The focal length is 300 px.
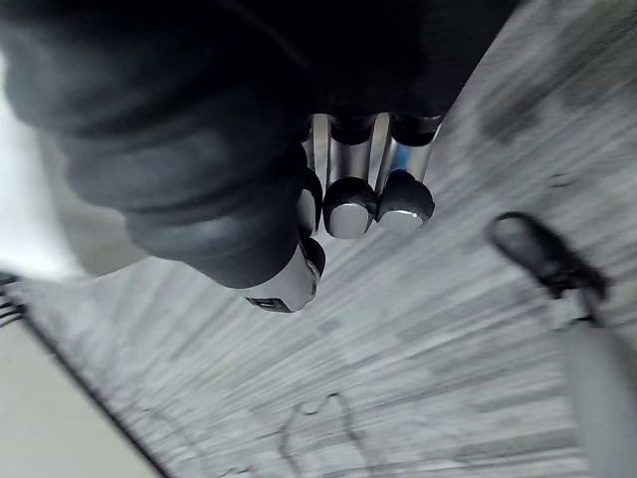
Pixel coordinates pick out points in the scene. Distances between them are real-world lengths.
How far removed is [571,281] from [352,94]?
535mm

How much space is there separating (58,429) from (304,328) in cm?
117.7

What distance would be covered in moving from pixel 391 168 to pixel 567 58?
425 mm

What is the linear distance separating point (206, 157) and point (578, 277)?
0.569 metres

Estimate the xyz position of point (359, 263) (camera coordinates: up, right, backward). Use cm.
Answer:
(-2.4, 9.4, -56.5)

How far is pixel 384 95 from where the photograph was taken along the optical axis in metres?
0.065

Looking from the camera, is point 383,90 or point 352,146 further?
point 352,146

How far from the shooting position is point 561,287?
0.446 m

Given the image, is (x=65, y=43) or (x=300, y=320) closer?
(x=65, y=43)

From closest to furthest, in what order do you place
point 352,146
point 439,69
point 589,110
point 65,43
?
point 65,43
point 439,69
point 352,146
point 589,110

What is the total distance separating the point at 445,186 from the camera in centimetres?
45.8

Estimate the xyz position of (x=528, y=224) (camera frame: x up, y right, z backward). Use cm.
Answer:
(3.8, 31.9, -44.0)

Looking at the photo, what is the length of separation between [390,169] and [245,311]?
2.183 ft

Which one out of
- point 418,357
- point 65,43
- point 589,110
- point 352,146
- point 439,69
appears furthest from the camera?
point 418,357

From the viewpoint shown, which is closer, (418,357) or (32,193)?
(32,193)

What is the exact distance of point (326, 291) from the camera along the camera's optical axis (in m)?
0.620

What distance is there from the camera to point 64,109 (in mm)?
37

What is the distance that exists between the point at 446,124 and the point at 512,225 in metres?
0.178

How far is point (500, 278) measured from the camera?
0.485 metres

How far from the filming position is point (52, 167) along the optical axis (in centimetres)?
11.9

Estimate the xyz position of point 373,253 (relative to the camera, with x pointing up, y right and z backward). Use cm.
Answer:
(-0.5, 11.6, -54.6)

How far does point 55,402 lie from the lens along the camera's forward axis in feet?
3.516

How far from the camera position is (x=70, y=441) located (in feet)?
3.795
